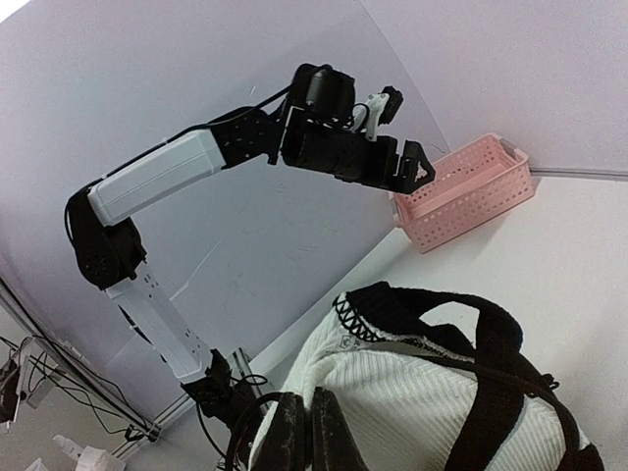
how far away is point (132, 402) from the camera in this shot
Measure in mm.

~644 mm

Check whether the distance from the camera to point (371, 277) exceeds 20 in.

yes

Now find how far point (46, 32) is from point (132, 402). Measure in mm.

~840 mm

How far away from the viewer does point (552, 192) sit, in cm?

~52.2 cm

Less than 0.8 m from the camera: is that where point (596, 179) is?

yes

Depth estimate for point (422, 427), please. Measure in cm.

~9.1 cm

